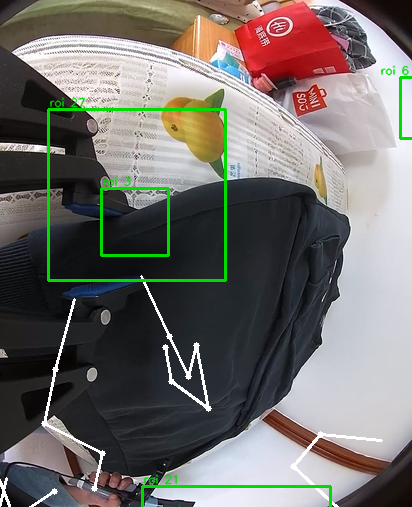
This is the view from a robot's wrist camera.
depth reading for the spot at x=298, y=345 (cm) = 33.0
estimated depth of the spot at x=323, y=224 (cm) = 24.4
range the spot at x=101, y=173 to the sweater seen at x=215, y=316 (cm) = 14.4
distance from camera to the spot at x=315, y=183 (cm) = 24.8
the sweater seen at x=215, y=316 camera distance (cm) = 16.5
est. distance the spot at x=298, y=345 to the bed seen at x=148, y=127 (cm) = 43.8
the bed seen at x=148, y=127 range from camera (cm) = 11.2
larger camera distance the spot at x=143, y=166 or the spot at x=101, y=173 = spot at x=143, y=166
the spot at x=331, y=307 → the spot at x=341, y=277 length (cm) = 9.8
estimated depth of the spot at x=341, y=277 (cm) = 43.7
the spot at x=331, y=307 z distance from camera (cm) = 46.2
